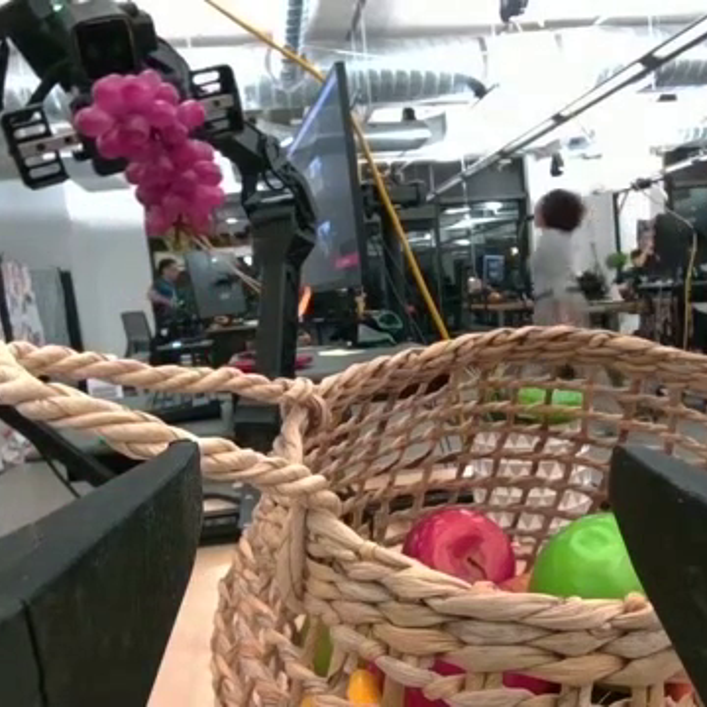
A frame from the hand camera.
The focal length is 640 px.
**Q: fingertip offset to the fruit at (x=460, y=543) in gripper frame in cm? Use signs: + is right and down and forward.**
(5.7, 20.3, 25.2)

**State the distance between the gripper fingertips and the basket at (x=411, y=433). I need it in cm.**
31.0

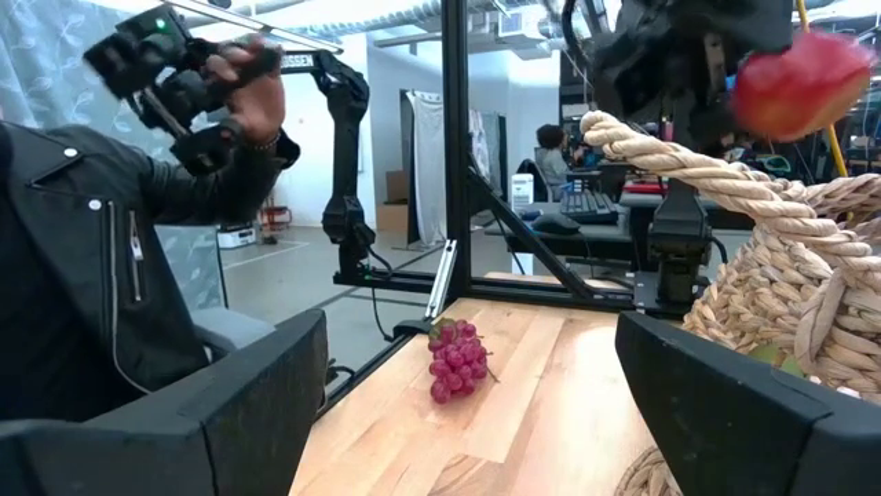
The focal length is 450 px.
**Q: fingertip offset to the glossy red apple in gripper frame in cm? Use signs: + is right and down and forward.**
(20.9, -5.5, 19.0)

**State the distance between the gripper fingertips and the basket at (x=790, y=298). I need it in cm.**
16.8

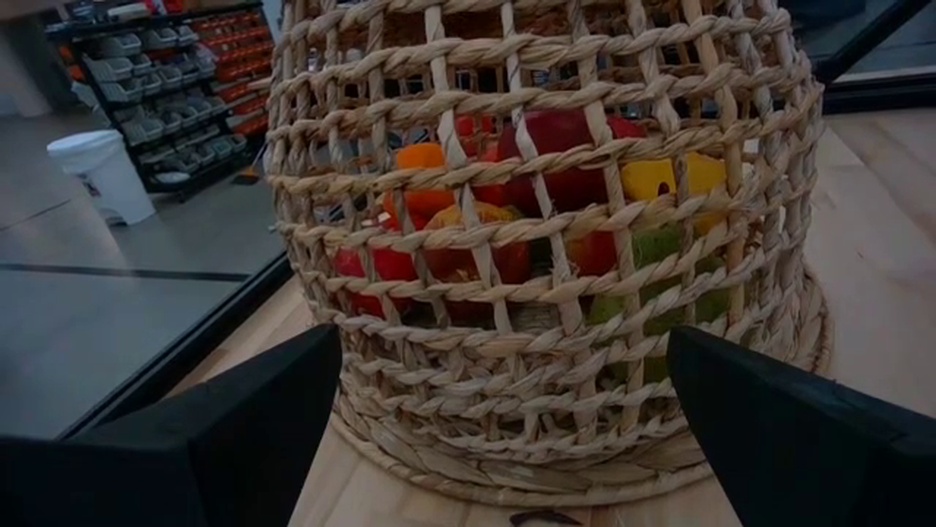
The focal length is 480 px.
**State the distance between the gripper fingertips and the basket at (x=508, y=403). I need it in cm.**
10.3

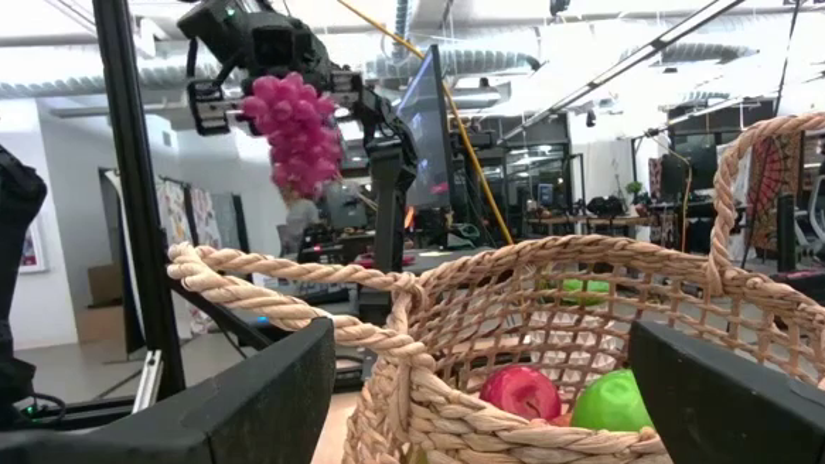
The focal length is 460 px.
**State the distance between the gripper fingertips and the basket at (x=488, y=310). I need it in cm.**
32.3

